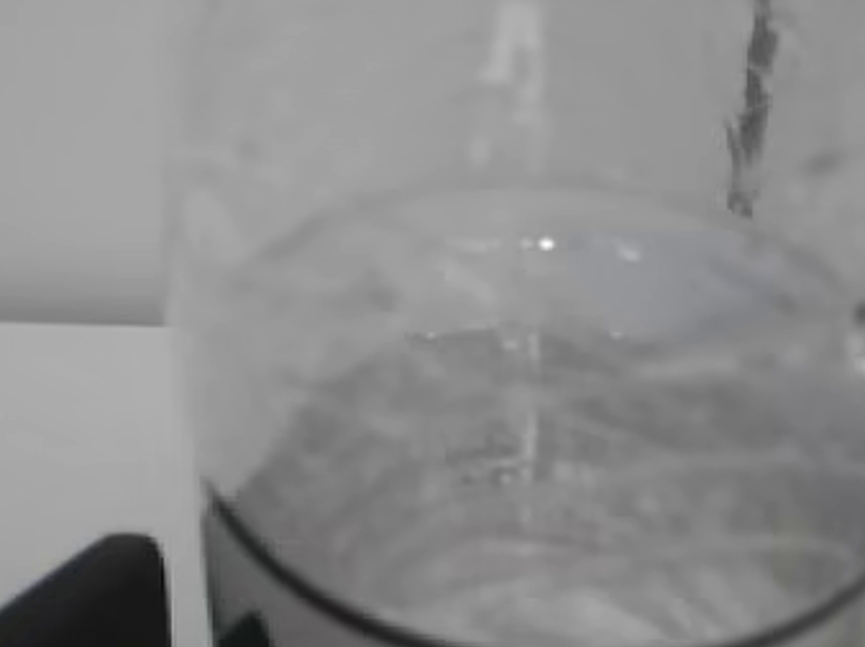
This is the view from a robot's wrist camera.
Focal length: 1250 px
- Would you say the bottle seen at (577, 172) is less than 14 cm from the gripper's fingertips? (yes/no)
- No
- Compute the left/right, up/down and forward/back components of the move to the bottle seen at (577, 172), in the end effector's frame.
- 1.3 cm to the left, 2.5 cm down, 22.6 cm forward
